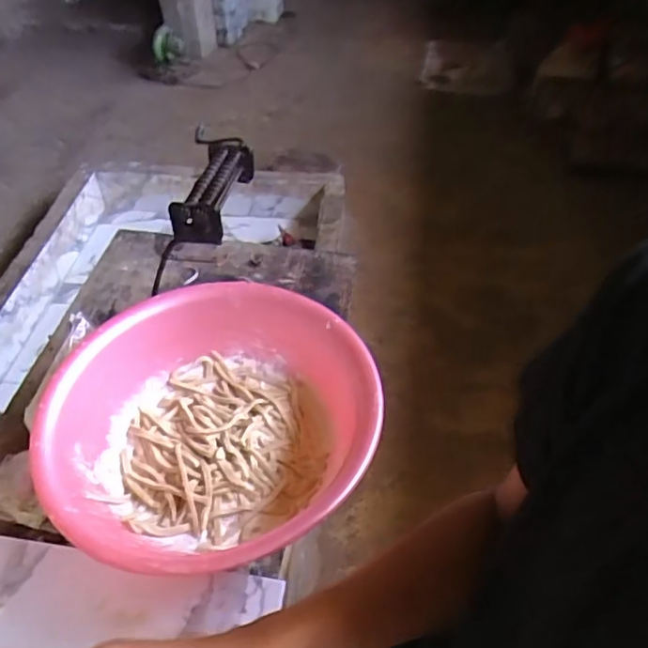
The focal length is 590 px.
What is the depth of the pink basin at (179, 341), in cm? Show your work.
Edge pixels: (30, 429), (381, 429)
True size across the line of sight ≈ 45.5 cm
Size in the image = 381 - 30 = 351 px
Depth = focal length * true size / size in the image = 590 * 45.5 / 351 = 76.5 cm
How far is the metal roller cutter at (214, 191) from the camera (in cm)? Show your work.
Edge pixels: (230, 137), (192, 243)
True size across the line of sight ≈ 16.1 cm
Size in the image = sqrt((230 - 192)^2 + (243 - 137)^2) = 113 px
Depth = focal length * true size / size in the image = 590 * 16.1 / 113 = 84.1 cm
